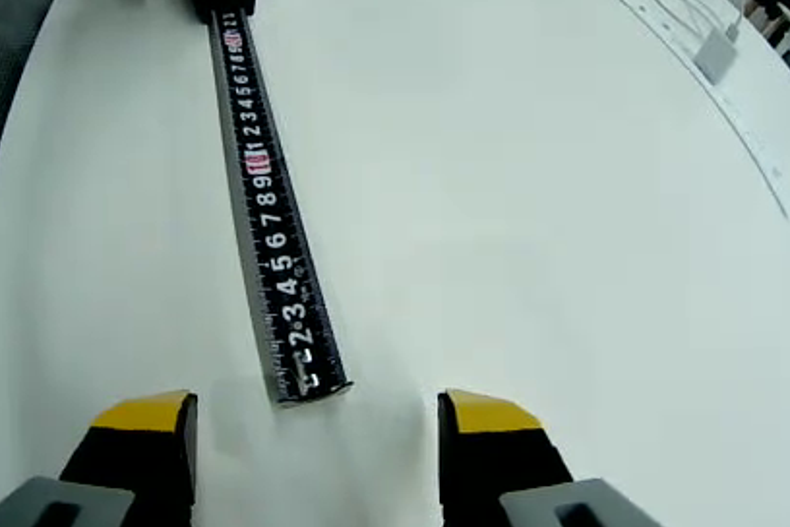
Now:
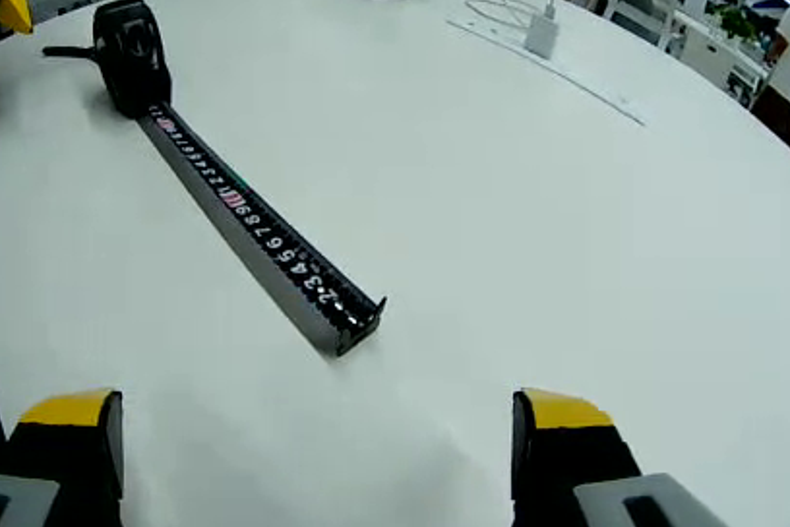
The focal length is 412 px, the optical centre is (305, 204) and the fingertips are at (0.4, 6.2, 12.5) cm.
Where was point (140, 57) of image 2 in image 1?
out of view
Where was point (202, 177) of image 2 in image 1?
[236, 122]
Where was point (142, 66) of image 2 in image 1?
out of view
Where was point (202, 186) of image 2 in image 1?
[231, 136]
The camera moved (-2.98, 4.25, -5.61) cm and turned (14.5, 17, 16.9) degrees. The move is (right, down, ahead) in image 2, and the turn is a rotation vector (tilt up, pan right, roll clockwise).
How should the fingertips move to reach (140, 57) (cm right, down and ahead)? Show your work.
Match in image 1: out of view, so can't triangulate
Depth by eye ~ 28.0 cm
Right of the camera ~ -12.4 cm
Down from the camera ~ -11.2 cm
From the fingertips = (right, down, depth) - fingertips = (-12.4, -11.2, 28.0) - (0.4, 6.2, 12.5) = (-12.8, -17.4, 15.5) cm
Between the fingers? no
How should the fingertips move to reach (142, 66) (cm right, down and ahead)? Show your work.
Match in image 1: out of view, so can't triangulate
Depth by eye ~ 28.4 cm
Right of the camera ~ -12.4 cm
Down from the camera ~ -10.5 cm
From the fingertips = (right, down, depth) - fingertips = (-12.4, -10.5, 28.4) - (0.4, 6.2, 12.5) = (-12.8, -16.7, 15.9) cm
Between the fingers? no
